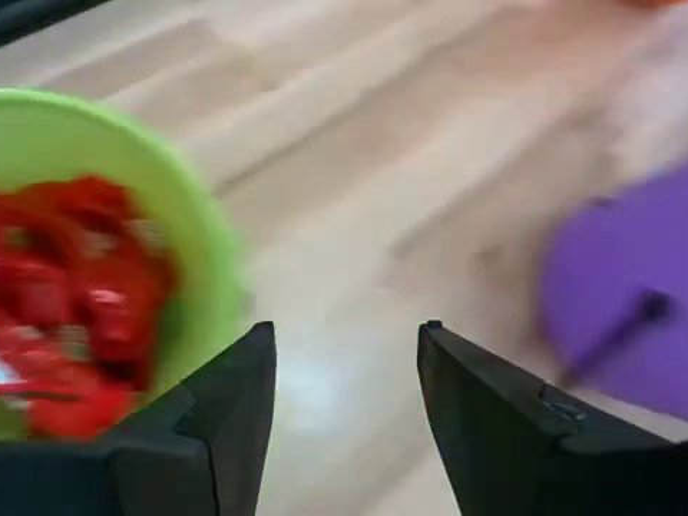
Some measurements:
* **closer one (pixel (228,135), pixel (106,303)):** Pixel (106,303).
* **pixel (295,480) / pixel (373,460) distance:** 52 mm.
* **depth of pixel (125,99):** 272 mm.
* **pixel (295,480) distance from viewpoint:** 281 mm.
* **pixel (373,460) camera range:** 300 mm.
* **Distance (pixel (106,303), pixel (381,134)):** 219 mm.
